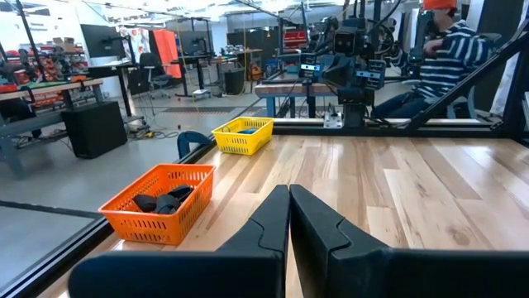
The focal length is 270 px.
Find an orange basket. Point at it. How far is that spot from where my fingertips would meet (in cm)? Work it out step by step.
Where the fingertips would meet: pixel (291, 198), depth ≈ 11.0 cm
Orange basket: pixel (142, 227), depth ≈ 34.4 cm
Ahead = object depth - fingertip depth = 34.4 - 11.0 = 23.4 cm
Right of the fingertips ≈ -17.0 cm
Down from the fingertips ≈ 7.9 cm
Distance = √(ahead² + right² + down²) = √(23.4² + (-17.0)² + 7.9²) = 30.0 cm
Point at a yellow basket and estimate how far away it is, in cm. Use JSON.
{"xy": [235, 143], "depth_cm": 64.0}
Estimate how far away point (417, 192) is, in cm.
44.2
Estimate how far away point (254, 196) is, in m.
0.465
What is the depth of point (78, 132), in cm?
308.1
